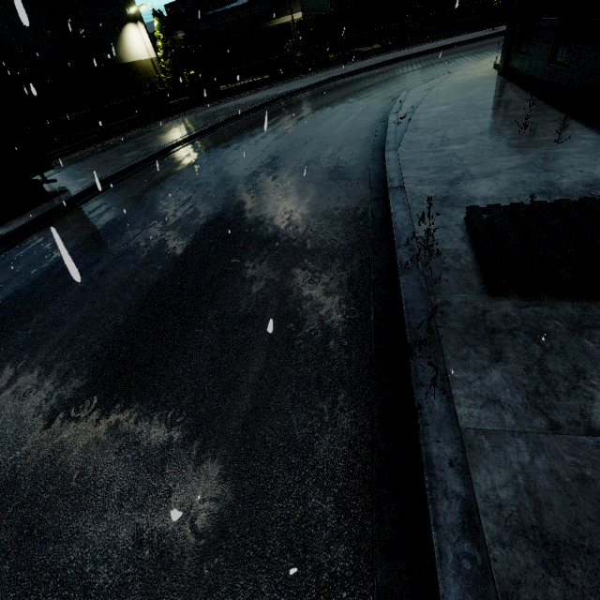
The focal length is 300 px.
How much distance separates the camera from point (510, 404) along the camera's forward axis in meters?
2.62

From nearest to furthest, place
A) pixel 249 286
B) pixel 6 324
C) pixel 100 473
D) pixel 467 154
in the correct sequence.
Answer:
pixel 100 473
pixel 249 286
pixel 6 324
pixel 467 154

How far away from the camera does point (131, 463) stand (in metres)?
3.17

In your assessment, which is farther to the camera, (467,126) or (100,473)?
(467,126)

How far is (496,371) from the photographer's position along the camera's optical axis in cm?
287

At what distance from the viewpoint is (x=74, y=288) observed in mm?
6359

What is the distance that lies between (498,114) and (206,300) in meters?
9.78

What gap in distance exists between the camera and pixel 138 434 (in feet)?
11.2

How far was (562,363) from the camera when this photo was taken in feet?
9.20

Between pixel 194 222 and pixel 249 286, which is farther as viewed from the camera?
pixel 194 222

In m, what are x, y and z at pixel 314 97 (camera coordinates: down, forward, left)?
(-13.16, 19.55, -0.95)

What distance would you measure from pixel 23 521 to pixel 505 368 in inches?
193

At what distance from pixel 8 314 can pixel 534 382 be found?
869 centimetres

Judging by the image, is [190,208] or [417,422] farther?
[190,208]

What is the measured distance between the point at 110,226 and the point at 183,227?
283 centimetres

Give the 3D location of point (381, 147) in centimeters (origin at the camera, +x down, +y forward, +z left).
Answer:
(-465, 916, -248)

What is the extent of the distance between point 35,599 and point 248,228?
20.1ft

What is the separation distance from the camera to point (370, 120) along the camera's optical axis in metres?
12.2

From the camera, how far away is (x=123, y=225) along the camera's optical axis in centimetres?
866

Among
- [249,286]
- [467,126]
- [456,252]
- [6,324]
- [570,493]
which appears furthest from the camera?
[467,126]

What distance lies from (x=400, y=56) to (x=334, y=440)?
32913mm

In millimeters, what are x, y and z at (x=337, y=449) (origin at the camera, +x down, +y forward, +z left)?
(1432, 2873, -355)

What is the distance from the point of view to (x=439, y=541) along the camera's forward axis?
202 cm
